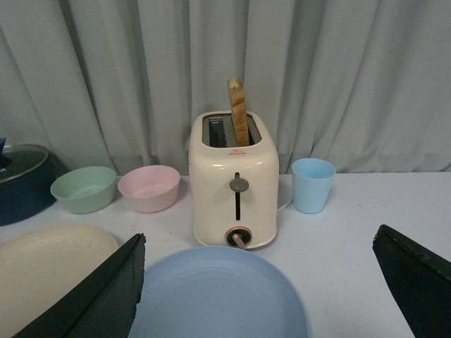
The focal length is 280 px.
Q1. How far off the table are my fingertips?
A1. The tips are 26.1cm up.

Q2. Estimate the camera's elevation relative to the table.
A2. The camera is at 33.2cm.

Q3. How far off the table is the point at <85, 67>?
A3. Its height is 24.1cm.

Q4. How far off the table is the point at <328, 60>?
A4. It's 25.0cm up.

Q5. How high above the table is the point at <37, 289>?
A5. It's 0.0cm up.

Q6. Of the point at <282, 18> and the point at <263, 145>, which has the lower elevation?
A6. It's the point at <263, 145>.

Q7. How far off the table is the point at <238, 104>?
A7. It's 20.8cm up.

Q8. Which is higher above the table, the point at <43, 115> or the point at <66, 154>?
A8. The point at <43, 115> is higher.

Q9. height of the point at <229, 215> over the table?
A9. It's 8.2cm up.

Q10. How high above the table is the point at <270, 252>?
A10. Its height is 0.0cm.

